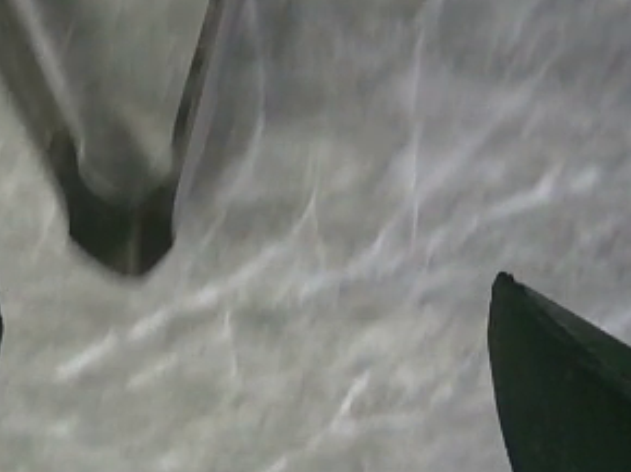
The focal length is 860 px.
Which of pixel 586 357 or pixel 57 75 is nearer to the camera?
pixel 586 357

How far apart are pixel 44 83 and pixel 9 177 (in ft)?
0.092

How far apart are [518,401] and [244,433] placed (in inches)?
5.69

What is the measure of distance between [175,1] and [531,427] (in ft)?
0.330

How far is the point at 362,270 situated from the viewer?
217 millimetres

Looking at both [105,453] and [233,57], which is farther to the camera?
[105,453]

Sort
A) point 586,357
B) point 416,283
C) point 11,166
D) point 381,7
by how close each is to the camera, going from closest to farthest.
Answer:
point 586,357, point 381,7, point 11,166, point 416,283

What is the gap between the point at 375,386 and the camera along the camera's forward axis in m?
0.250

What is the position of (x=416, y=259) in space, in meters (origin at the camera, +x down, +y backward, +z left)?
(0.006, -0.215, -0.025)

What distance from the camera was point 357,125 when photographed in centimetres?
18.6

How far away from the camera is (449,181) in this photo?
19.8cm

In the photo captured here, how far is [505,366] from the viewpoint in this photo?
14.0 cm

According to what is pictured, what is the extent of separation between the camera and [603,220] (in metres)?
0.209

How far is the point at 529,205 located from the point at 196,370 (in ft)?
0.335

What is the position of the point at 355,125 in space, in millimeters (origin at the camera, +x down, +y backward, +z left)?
(-24, -186, -9)

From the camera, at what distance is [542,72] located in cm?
17.8

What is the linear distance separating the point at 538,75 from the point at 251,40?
2.36 inches

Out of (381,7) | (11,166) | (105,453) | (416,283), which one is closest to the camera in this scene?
(381,7)

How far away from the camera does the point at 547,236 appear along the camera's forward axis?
211 millimetres

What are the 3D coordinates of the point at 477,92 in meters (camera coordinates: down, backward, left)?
(-0.030, -0.181, -0.034)

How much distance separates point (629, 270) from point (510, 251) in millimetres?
32

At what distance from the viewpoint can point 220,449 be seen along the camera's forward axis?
26.9 cm

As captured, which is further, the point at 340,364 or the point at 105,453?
the point at 105,453
